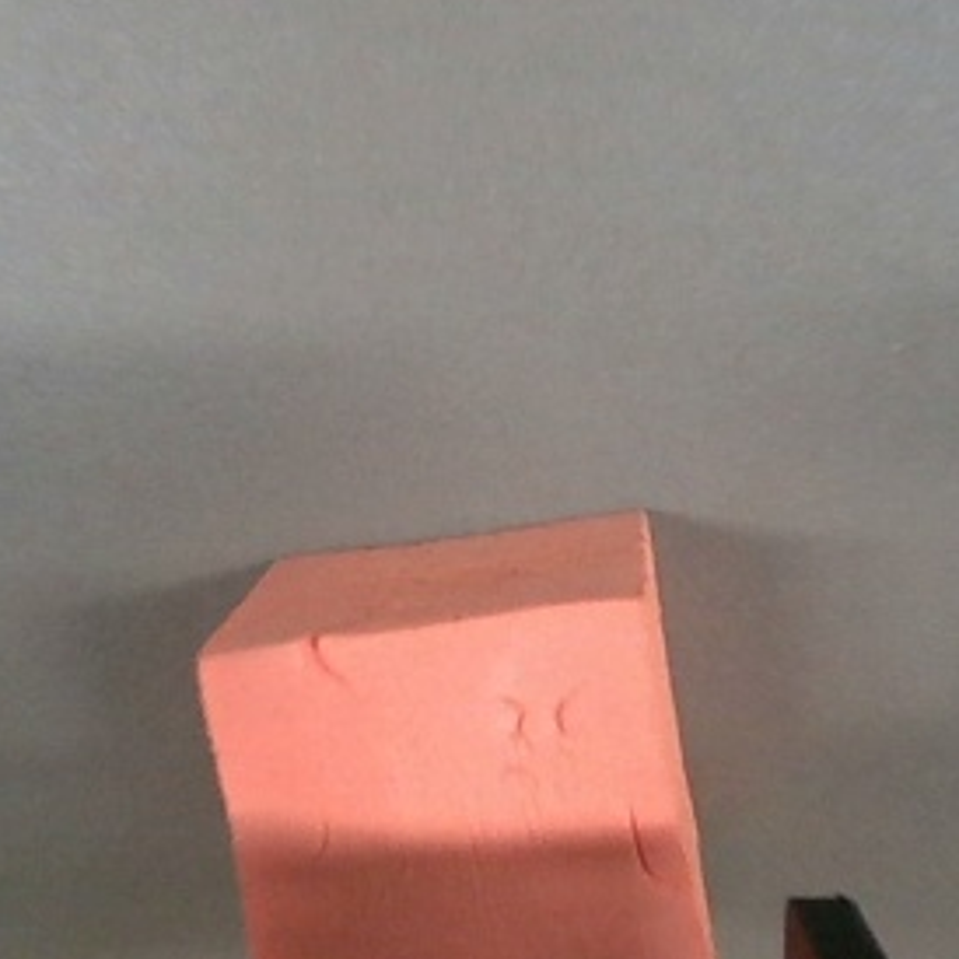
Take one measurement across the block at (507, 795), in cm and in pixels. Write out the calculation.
True size ≈ 5.7 cm
Edges: (234, 837), (684, 768)
Size in the image = sqrt((684 - 234)^2 + (837 - 768)^2) = 455 px
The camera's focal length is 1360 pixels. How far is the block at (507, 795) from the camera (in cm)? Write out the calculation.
Distance = focal length * true size / size in the image = 1360 * 5.7 / 455 = 17.0 cm
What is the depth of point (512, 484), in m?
0.222
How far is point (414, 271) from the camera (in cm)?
21.8
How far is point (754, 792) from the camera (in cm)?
22.7
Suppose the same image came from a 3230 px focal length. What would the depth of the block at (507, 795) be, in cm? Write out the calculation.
Distance = focal length * true size / size in the image = 3230 * 5.7 / 455 = 40.5 cm
